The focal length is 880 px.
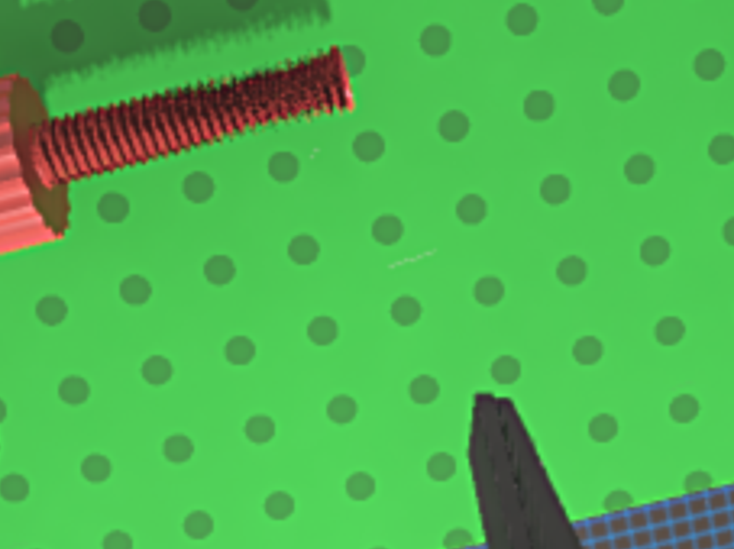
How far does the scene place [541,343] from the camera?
299 mm

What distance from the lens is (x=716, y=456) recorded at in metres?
0.318

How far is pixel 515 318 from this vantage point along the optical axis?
0.296 m

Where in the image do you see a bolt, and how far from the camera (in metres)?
(33,156), 0.229 metres

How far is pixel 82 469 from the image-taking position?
29.1 centimetres

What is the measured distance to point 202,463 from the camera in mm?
296

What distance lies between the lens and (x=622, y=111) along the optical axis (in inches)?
11.08
